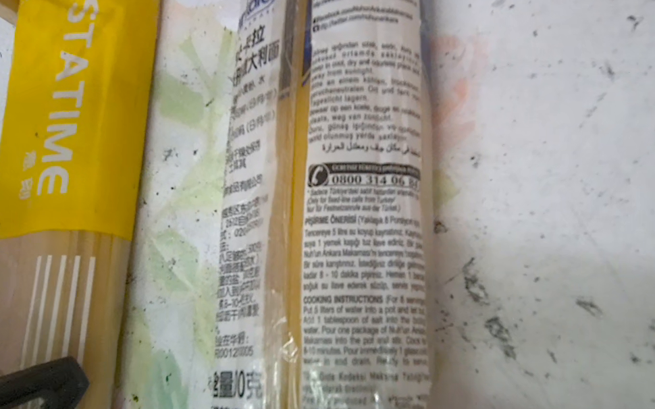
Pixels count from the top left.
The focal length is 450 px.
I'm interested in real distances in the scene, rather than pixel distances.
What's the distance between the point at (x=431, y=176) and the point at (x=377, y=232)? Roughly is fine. 4 cm
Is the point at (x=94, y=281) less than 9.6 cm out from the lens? nope
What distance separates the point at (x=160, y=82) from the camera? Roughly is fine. 24 cm
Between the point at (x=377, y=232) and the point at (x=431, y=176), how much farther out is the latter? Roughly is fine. 3 cm
